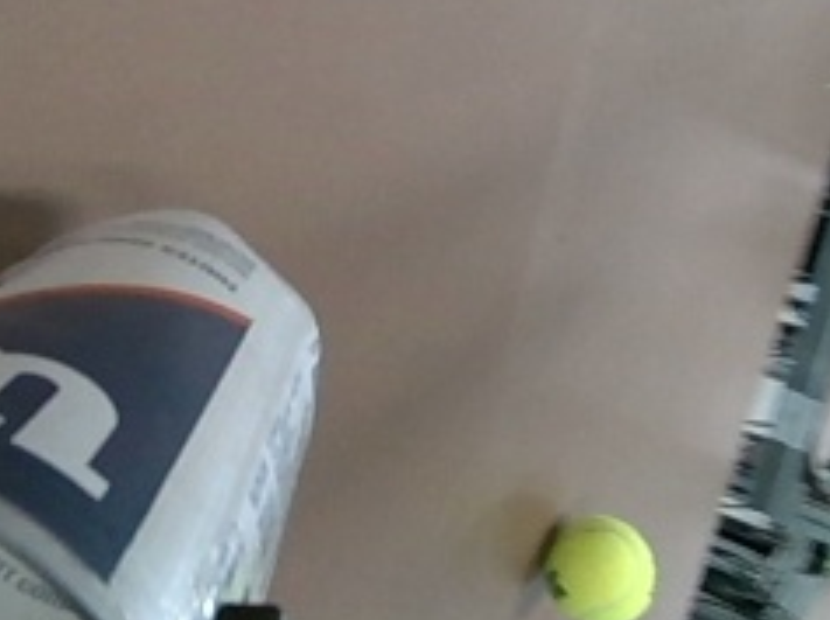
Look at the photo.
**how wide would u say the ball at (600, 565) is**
The real width of the ball at (600, 565) is roughly 6.3 cm.

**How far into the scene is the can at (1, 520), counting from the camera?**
From the viewpoint of this photo, the can at (1, 520) is 13.7 cm away.

